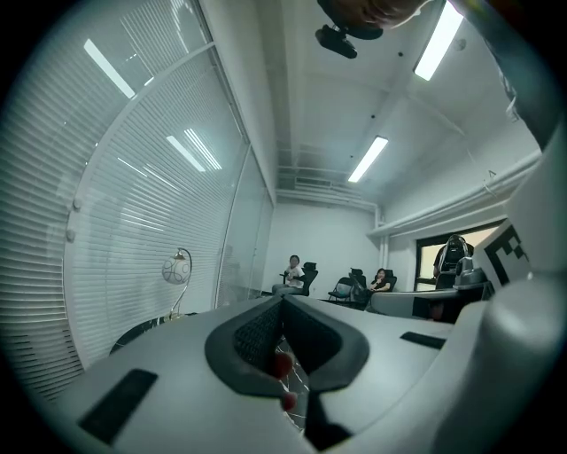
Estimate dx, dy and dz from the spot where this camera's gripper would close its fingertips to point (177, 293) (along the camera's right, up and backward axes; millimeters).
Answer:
(-660, -353, -535)

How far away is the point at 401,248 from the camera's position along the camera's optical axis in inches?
101.54

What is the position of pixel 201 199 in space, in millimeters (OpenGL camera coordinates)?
(-570, 194, -833)

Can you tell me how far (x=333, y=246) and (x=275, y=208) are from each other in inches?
72.98

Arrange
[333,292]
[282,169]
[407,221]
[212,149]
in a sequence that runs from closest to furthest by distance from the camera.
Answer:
[212,149], [407,221], [333,292], [282,169]

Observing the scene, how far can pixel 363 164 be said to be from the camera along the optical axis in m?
2.041

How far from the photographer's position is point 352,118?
180.4cm

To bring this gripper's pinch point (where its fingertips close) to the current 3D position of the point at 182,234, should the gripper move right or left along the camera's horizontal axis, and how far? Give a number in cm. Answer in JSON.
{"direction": "left", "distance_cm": 61.6}

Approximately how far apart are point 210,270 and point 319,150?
118.51 inches

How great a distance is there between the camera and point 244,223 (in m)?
1.664

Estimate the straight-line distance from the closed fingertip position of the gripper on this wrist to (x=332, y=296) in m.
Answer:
3.477

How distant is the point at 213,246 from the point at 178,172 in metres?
0.639

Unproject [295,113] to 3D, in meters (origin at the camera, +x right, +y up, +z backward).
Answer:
(0.198, 1.934, -1.859)

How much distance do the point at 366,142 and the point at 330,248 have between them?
2.566 metres

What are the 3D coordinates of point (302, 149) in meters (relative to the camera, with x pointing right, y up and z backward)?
(0.424, 1.755, -2.756)

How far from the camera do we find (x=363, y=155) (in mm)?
1889

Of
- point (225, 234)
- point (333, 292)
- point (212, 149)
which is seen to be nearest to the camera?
point (212, 149)

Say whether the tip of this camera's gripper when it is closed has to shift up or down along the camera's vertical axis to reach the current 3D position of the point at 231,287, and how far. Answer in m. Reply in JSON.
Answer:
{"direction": "down", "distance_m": 0.639}

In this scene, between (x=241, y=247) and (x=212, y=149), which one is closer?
(x=212, y=149)

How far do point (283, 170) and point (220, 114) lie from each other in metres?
2.715

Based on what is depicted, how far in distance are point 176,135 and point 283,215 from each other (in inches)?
121.99

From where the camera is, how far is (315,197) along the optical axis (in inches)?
132.20

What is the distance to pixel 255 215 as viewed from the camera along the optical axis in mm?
2061

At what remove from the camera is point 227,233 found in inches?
48.40

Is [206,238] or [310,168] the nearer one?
[206,238]

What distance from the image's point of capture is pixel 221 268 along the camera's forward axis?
1.140 meters

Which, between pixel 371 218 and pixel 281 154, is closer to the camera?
pixel 281 154
